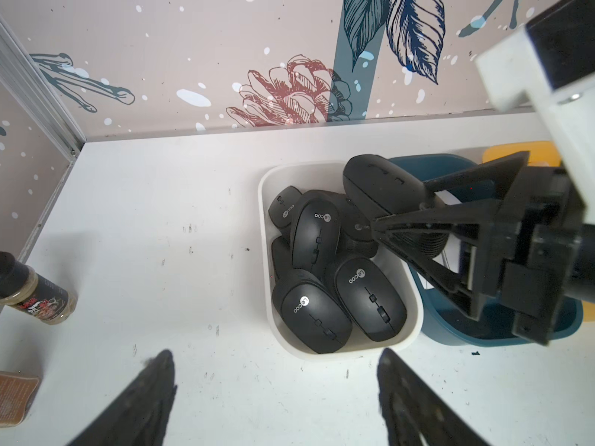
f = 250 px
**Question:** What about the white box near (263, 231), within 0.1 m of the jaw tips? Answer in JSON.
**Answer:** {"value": false}

